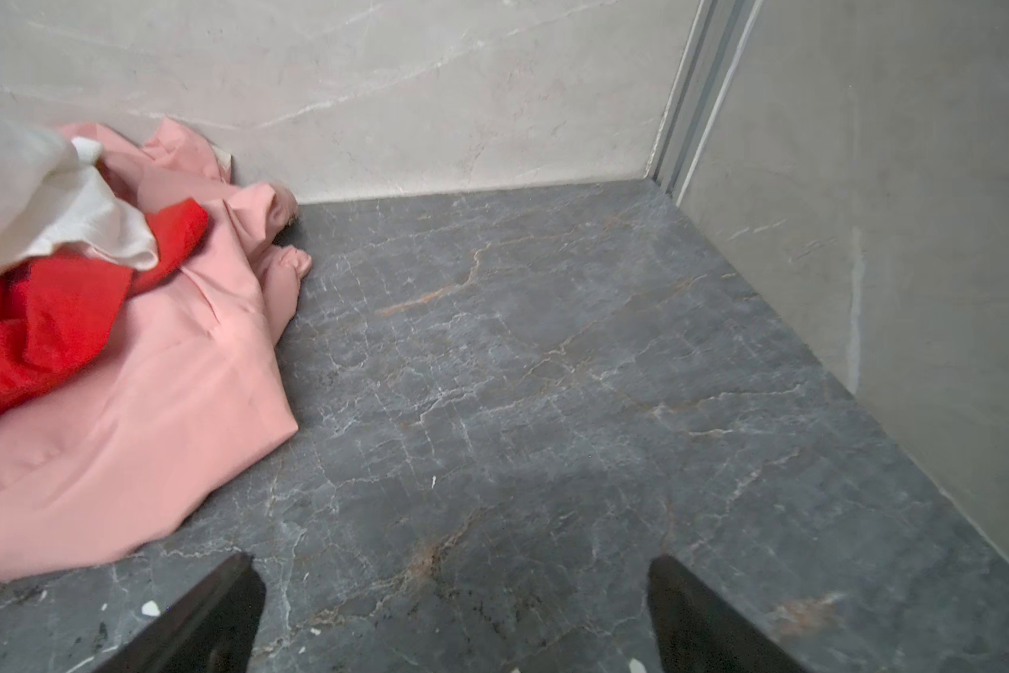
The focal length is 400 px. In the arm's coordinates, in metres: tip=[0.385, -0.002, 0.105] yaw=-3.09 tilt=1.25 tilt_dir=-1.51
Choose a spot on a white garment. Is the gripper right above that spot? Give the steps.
White garment: pixel (10, 194)
Spot straight below the gripper: (454, 656)
Offset right in the image ≈ -0.235 m
Offset up in the image ≈ 0.174 m
Image right, in the arm's axes = (cos(yaw), sin(yaw)) = (cos(-3.09), sin(-3.09)) = (-0.999, -0.052)
Image up, in the arm's axes = (-sin(yaw), cos(yaw)) = (0.052, -0.999)
Move = offset right * image right + offset up * image up = -0.235 * (-0.999, -0.052) + 0.174 * (0.052, -0.999) = (0.244, -0.162) m
Target = tip + move = (0.385, -0.002) + (0.244, -0.162) = (0.629, -0.164) m
Distance to move = sqrt(0.244^2 + (-0.162)^2) = 0.293 m
Lined up (within 0.02 m)? 0.293 >= 0.02, so no
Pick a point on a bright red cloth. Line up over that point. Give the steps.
Bright red cloth: pixel (26, 330)
Spot straight below the gripper: (454, 656)
Offset right in the image ≈ -0.217 m
Offset up in the image ≈ 0.119 m
Image right, in the arm's axes = (cos(yaw), sin(yaw)) = (cos(-3.09), sin(-3.09)) = (-0.999, -0.052)
Image up, in the arm's axes = (-sin(yaw), cos(yaw)) = (0.052, -0.999)
Move = offset right * image right + offset up * image up = -0.217 * (-0.999, -0.052) + 0.119 * (0.052, -0.999) = (0.223, -0.108) m
Target = tip + move = (0.385, -0.002) + (0.223, -0.108) = (0.608, -0.110) m
Distance to move = sqrt(0.223^2 + (-0.108)^2) = 0.248 m
Lined up already (within 0.02 m)? 0.248 >= 0.02, so no
